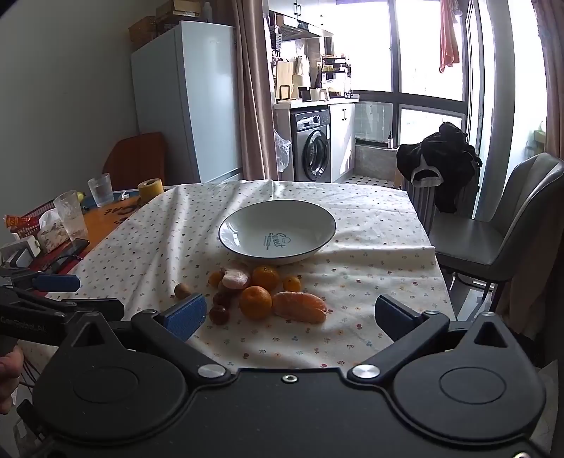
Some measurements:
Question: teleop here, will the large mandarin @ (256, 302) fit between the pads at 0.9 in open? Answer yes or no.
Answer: no

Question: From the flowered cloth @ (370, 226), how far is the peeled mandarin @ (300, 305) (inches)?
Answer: It comes to 10.4 in.

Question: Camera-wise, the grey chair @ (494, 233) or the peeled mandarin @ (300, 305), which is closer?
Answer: the peeled mandarin

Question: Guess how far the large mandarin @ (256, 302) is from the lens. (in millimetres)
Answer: The depth is 315 mm.

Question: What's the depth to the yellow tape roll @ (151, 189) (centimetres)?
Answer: 71.7 cm.

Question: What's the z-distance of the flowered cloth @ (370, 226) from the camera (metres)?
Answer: 0.513 m from the camera.

